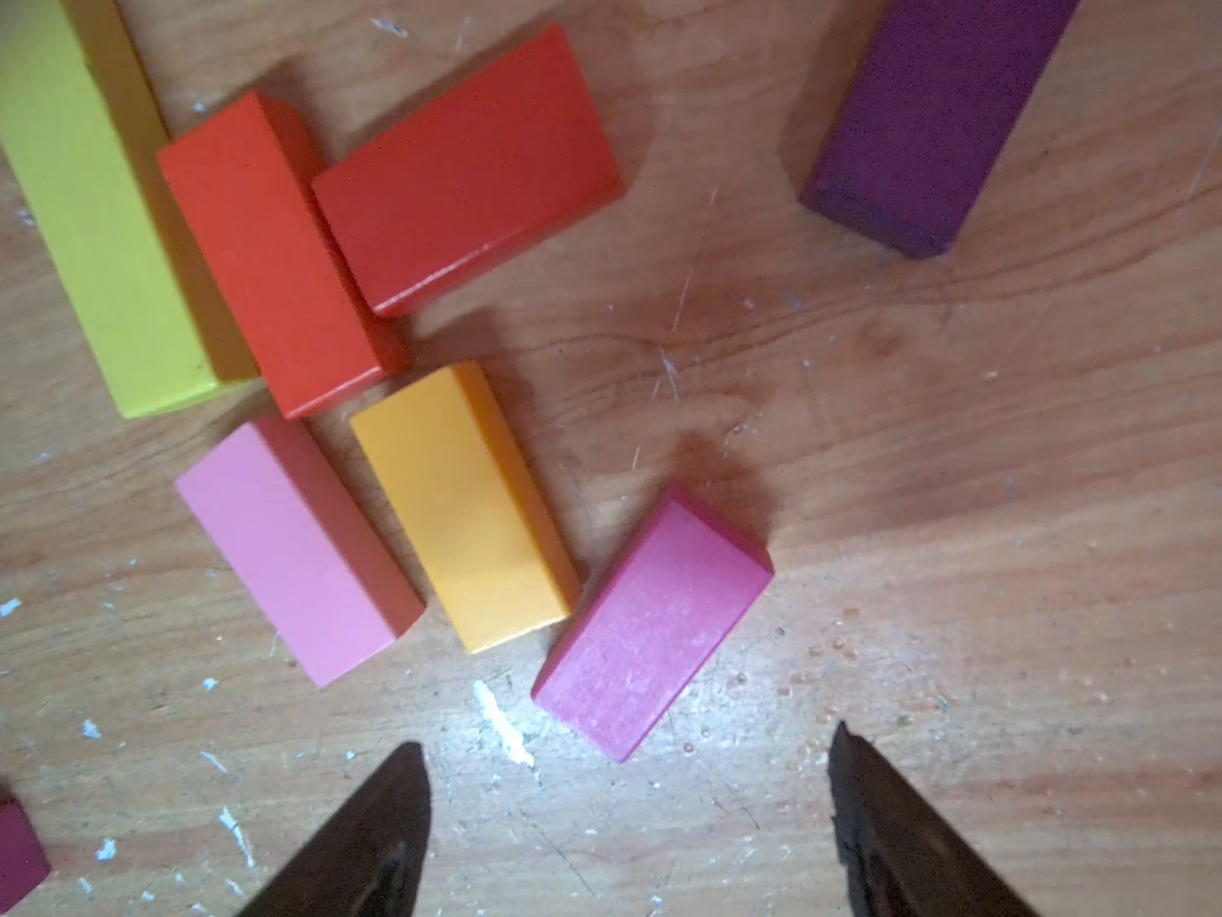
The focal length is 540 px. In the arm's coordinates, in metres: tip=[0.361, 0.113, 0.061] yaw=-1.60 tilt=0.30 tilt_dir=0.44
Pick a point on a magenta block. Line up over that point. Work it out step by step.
Magenta block: at (692, 575)
Going straight down, the gripper lands at: (654, 664)
Error right in the image ~ 0.008 m
Error up in the image ~ 0.021 m
Image right, in the arm's axes = (cos(yaw), sin(yaw)) = (cos(-1.60), sin(-1.60)) = (-0.029, -1.000)
Image up, in the arm's axes = (-sin(yaw), cos(yaw)) = (1.000, -0.029)
Move = error right * image right + error up * image up = 0.008 * (-0.029, -1.000) + 0.021 * (1.000, -0.029) = (0.021, -0.009) m
Goal = tip + move = (0.361, 0.113) + (0.021, -0.009) = (0.382, 0.104) m
Distance to move = sqrt(0.021**2 + (-0.009)**2) = 0.023 m
Lined up to begin with (within 0.02 m)? 0.023 >= 0.02, so no
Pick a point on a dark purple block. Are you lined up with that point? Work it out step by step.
Dark purple block: at (960, 49)
Going straight down, the gripper lands at: (654, 664)
Error right in the image ~ 0.053 m
Error up in the image ~ 0.118 m
Image right, in the arm's axes = (cos(yaw), sin(yaw)) = (cos(-1.60), sin(-1.60)) = (-0.029, -1.000)
Image up, in the arm's axes = (-sin(yaw), cos(yaw)) = (1.000, -0.029)
Move = error right * image right + error up * image up = 0.053 * (-0.029, -1.000) + 0.118 * (1.000, -0.029) = (0.116, -0.056) m
Goal = tip + move = (0.361, 0.113) + (0.116, -0.056) = (0.477, 0.057) m
Distance to move = sqrt(0.116**2 + (-0.056)**2) = 0.129 m
Lined up (within 0.02 m)? 0.129 >= 0.02, so no
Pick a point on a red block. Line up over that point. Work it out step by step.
Red block: at (494, 166)
Going straight down, the gripper lands at: (654, 664)
Error right in the image ~ -0.034 m
Error up in the image ~ 0.102 m
Image right, in the arm's axes = (cos(yaw), sin(yaw)) = (cos(-1.60), sin(-1.60)) = (-0.029, -1.000)
Image up, in the arm's axes = (-sin(yaw), cos(yaw)) = (1.000, -0.029)
Move = error right * image right + error up * image up = -0.034 * (-0.029, -1.000) + 0.102 * (1.000, -0.029) = (0.103, 0.031) m
Goal = tip + move = (0.361, 0.113) + (0.103, 0.031) = (0.464, 0.144) m
Distance to move = sqrt(0.103**2 + 0.031**2) = 0.108 m
Lined up to begin with (within 0.02 m)? 0.108 >= 0.02, so no
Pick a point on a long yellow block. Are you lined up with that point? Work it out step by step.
Long yellow block: at (50, 59)
Going straight down, the gripper lands at: (654, 664)
Error right in the image ~ -0.135 m
Error up in the image ~ 0.125 m
Image right, in the arm's axes = (cos(yaw), sin(yaw)) = (cos(-1.60), sin(-1.60)) = (-0.029, -1.000)
Image up, in the arm's axes = (-sin(yaw), cos(yaw)) = (1.000, -0.029)
Move = error right * image right + error up * image up = -0.135 * (-0.029, -1.000) + 0.125 * (1.000, -0.029) = (0.129, 0.131) m
Goal = tip + move = (0.361, 0.113) + (0.129, 0.131) = (0.490, 0.244) m
Distance to move = sqrt(0.129**2 + 0.131**2) = 0.184 m
Lined up (within 0.02 m)? 0.184 >= 0.02, so no
